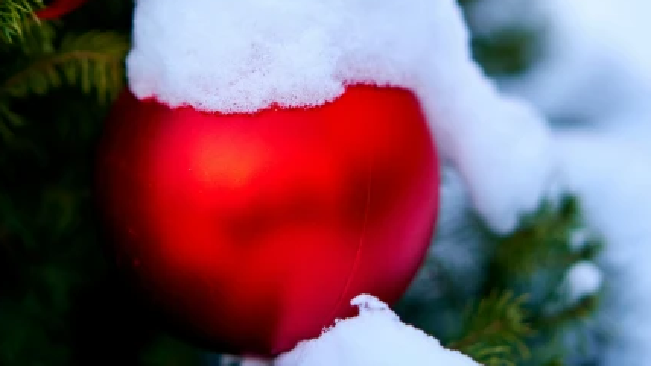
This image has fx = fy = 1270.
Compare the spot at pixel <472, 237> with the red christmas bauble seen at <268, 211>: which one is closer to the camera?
red christmas bauble seen at <268, 211>
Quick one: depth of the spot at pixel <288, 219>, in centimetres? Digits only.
29.5
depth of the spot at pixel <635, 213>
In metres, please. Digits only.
0.405
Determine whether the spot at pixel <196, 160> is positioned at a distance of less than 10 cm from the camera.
no
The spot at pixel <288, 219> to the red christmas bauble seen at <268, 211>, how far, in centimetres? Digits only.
0.5
